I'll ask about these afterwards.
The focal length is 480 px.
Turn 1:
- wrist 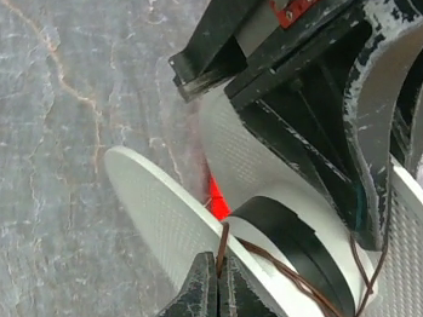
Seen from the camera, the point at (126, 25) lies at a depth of 22 inches.
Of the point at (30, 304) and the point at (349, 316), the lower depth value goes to the point at (349, 316).
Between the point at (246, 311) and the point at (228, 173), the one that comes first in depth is the point at (246, 311).
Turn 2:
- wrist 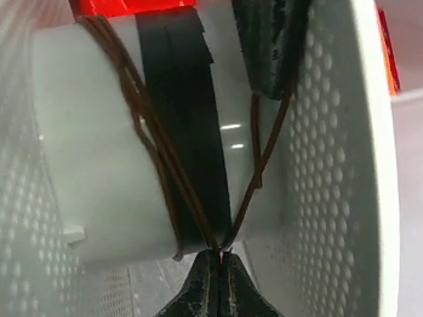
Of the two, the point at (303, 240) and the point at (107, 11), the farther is the point at (107, 11).
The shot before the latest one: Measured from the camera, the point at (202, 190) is 22 inches away.
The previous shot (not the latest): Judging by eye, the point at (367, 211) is 7 inches from the camera.
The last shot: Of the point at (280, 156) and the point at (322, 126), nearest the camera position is the point at (322, 126).
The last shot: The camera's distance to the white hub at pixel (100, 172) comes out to 5 inches.
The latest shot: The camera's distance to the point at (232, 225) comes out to 5 inches.
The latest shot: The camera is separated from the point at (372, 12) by 3 inches.
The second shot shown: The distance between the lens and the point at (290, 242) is 5 inches.
